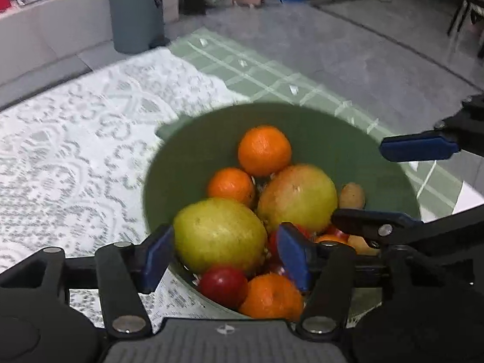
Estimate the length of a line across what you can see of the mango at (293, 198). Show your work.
Real size ≈ 6.5 cm
Edges: (259, 197), (338, 201)
Size in pixels = √((338 - 259)² + (201 - 197)²) = 79 px
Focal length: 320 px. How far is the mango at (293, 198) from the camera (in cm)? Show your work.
Distance = focal length · real size / size in pixels = 320 · 6.5 / 79 = 26.3 cm
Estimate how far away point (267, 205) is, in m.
0.250
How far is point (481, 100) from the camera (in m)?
0.141
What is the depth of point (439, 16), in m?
2.521
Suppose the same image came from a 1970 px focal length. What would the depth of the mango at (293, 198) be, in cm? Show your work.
Distance = focal length · real size / size in pixels = 1970 · 6.5 / 79 = 162.1 cm
